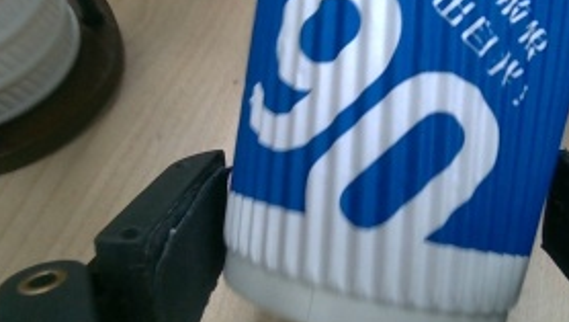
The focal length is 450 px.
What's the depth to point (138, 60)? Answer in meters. I'd estimate 0.201 meters.
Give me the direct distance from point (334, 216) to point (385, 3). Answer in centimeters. The distance is about 3.5 centimeters.
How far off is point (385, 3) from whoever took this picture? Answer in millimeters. Estimated at 66 millimeters.
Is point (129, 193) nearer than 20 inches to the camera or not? Yes
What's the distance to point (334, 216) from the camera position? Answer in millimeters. It's about 72 millimeters away.
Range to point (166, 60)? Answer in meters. About 0.202 meters from the camera.
